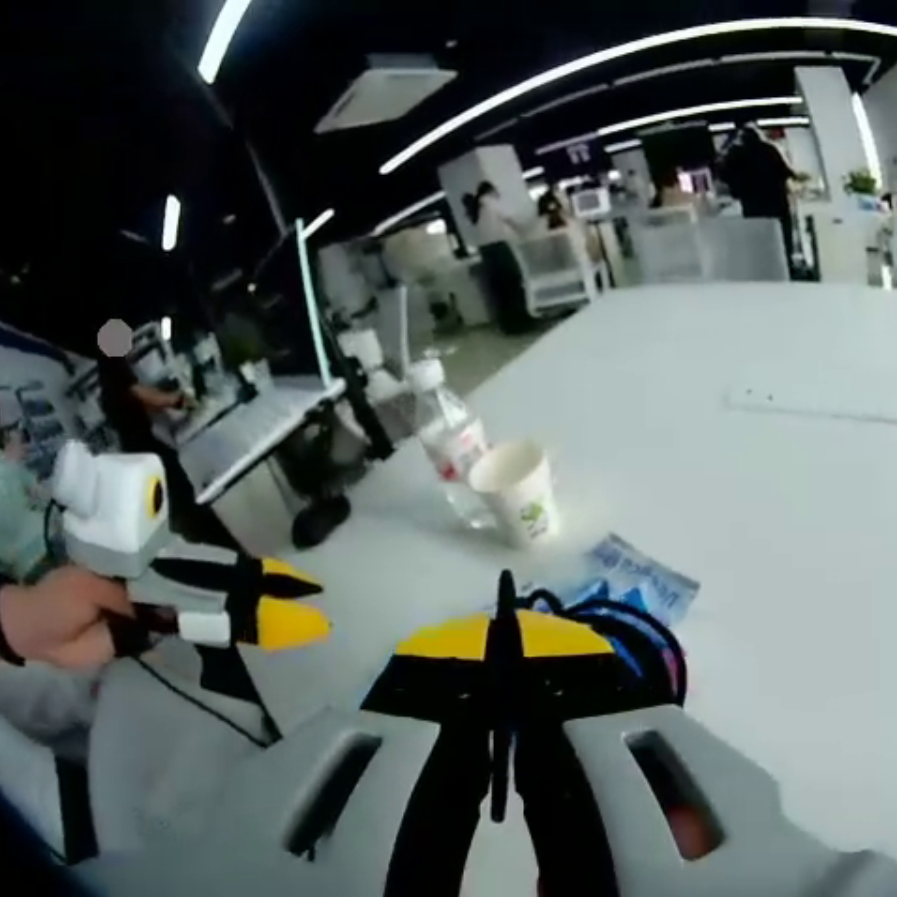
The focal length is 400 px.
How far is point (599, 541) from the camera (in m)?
0.34
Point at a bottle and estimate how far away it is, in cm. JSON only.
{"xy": [447, 428], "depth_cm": 35.6}
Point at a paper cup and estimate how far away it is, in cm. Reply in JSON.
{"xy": [528, 522], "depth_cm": 34.3}
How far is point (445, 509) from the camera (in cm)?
45.8
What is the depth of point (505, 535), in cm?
36.6
